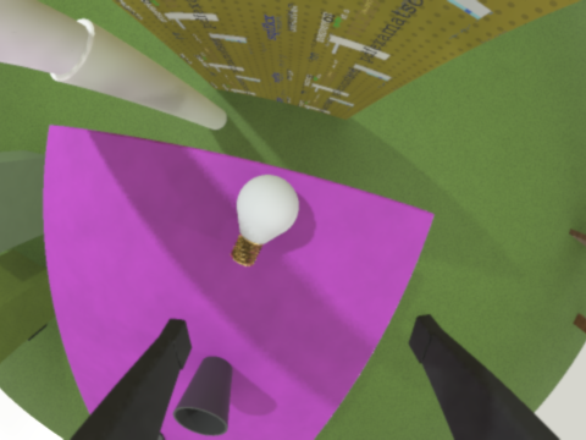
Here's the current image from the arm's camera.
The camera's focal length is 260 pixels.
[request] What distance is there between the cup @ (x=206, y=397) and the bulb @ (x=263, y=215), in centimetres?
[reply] 21.7 centimetres
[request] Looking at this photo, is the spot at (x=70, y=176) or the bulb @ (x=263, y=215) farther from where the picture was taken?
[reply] The spot at (x=70, y=176)
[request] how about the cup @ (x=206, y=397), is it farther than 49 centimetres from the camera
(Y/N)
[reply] N
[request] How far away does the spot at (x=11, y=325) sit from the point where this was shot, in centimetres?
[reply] 69.1 centimetres
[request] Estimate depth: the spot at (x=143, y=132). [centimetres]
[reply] 93.7 centimetres
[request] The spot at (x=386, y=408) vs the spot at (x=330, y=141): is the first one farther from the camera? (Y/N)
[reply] Y
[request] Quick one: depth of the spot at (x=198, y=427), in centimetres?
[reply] 23.3 centimetres
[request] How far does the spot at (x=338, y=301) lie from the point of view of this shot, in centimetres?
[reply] 29.2 centimetres
